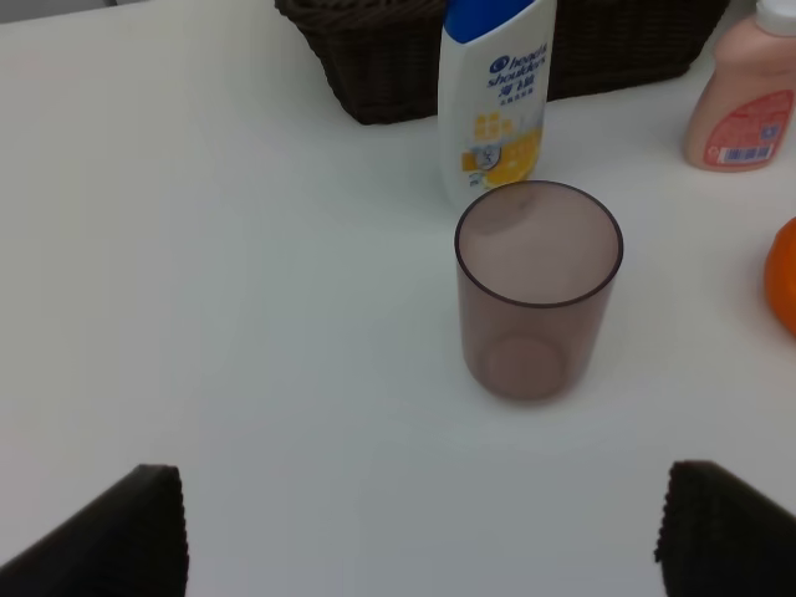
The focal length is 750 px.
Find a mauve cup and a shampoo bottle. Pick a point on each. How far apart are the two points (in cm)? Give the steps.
Mauve cup: pixel (539, 292), depth ≈ 36.8 cm
Shampoo bottle: pixel (498, 93), depth ≈ 36.7 cm
Difference in the image plane ≈ 9.8 cm
Depth difference = 36.8 - 36.7 = 0.1 cm
Straight-line distance = √(difference in the image plane² + depth difference²) = √(9.8² + 0.1²) = 9.8 cm
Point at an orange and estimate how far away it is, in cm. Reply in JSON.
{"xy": [784, 275], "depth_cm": 38.7}
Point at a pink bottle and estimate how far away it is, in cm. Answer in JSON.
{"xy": [743, 101], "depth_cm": 43.3}
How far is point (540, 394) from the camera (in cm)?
37.4
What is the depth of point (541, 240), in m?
0.36
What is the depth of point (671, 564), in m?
0.11
